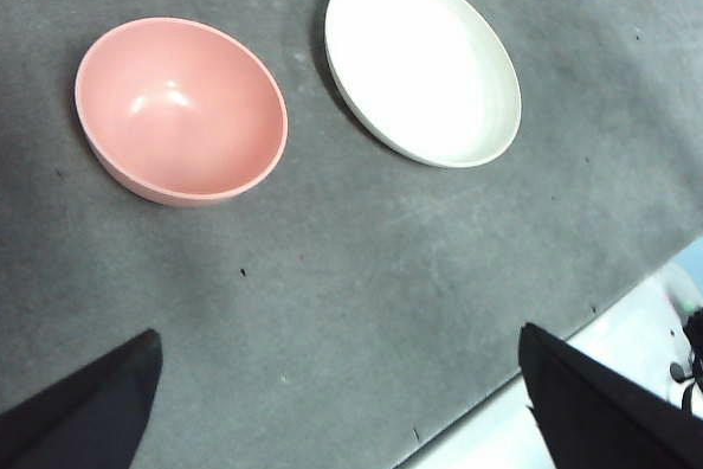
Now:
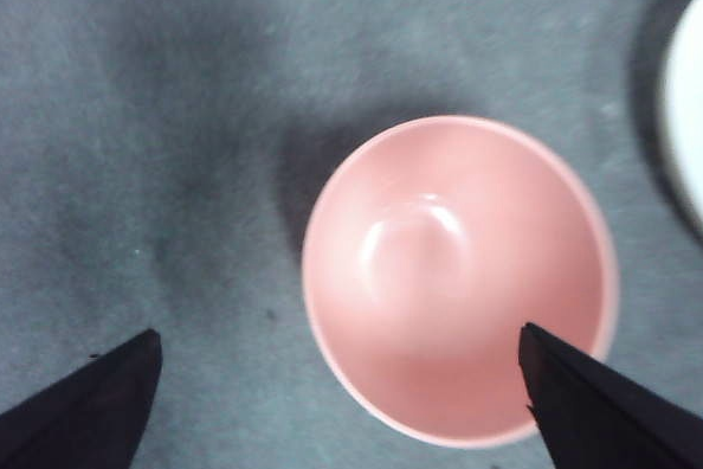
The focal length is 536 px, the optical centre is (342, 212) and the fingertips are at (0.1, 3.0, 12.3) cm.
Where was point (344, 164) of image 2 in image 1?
[102, 38]
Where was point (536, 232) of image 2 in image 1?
[248, 107]
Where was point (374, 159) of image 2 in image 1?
[127, 43]
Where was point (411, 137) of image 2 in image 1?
[153, 31]
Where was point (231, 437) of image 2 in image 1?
[31, 255]
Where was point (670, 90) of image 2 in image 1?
[326, 37]
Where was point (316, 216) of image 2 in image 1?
[82, 72]
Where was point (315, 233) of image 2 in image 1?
[83, 84]
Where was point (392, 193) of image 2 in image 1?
[144, 76]
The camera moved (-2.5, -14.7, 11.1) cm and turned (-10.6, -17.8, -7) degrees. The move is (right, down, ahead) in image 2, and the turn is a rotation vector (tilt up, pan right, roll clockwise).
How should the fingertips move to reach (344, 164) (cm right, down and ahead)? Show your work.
Match in image 1: (102, 38)
Lens distortion: small
With the camera's turn undone = (102, 38) rotated by (10.6, 17.8, 7) degrees = (300, -79)
Shift in y = -79 - 164 = -243 px
Pixels from centre = -79 - 212 = -291 px
Depth = (focal length · move down - pixels from centre · move ahead) / shift = (536 · (-14.7) - (-291) · 11.1) / (-243) = (-7879.2 - (-3230.1)) / (-243) = -4649.1 / (-243) = 19.1 cm
Right of the camera = (x - centre x) · depth / focal length = (344 - 342) · 19.1 / 536 = 0.1 cm
Down from the camera = (y - centre y) · depth / focal length = (164 - 212) · 19.1 / 536 = -1.7 cm
From the fingertips = (right, down, depth) - fingertips = (0.1, -1.7, 19.1) - (0.1, 3.0, 12.3) = (0.0, -4.7, 6.8) cm
Between the fingers? no
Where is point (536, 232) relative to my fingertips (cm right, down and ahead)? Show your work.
Match in image 1: (248, 107)
Lens distortion: small
With the camera's turn undone = (248, 107) rotated by (10.6, 17.8, 7) degrees = (436, -2)
Shift in y = -2 - 232 = -234 px
Pixels from centre = -2 - 212 = -214 px
Depth = (focal length · move down - pixels from centre · move ahead) / shift = (536 · (-14.7) - (-214) · 11.1) / (-234) = (-7879.2 - (-2375.4)) / (-234) = -5503.8 / (-234) = 23.5 cm
Right of the camera = (x - centre x) · depth / focal length = (536 - 342) · 23.5 / 536 = 8.5 cm
Down from the camera = (y - centre y) · depth / focal length = (232 - 212) · 23.5 / 536 = 0.9 cm
From the fingertips = (right, down, depth) - fingertips = (8.5, 0.9, 23.5) - (0.1, 3.0, 12.3) = (8.4, -2.1, 11.2) cm
Between the fingers? no
